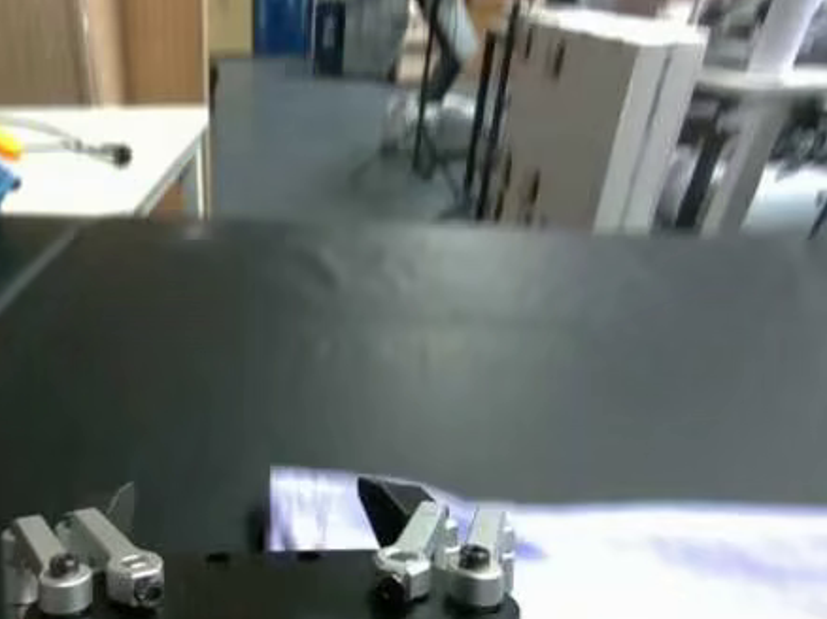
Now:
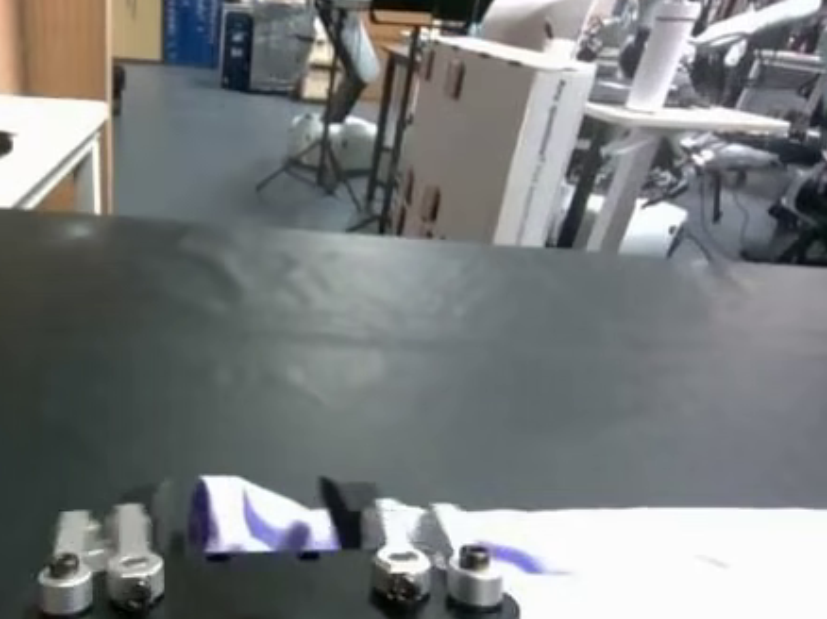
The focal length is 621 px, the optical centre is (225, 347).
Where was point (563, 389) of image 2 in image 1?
[629, 363]
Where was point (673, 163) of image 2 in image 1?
[817, 122]
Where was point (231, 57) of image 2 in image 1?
[323, 45]
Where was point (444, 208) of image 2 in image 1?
[543, 190]
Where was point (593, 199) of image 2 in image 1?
[719, 167]
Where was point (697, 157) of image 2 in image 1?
out of view
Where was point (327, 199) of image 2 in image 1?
[423, 184]
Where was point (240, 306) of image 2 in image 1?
[337, 295]
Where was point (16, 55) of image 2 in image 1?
[120, 64]
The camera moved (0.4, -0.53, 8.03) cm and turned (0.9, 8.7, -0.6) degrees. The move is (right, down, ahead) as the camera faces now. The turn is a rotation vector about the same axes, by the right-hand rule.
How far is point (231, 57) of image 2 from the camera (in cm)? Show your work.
In image 1: (323, 45)
Lens distortion: small
With the camera's turn undone = (323, 45) rotated by (-0.9, -8.7, 0.6) degrees = (231, 61)
Disparity in y = 61 - 57 = 4 px, too small to triangulate
Estimated depth ≈ 603.3 cm
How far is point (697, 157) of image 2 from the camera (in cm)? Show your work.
In image 1: out of view, so can't triangulate
Estimated depth ≈ 185.0 cm
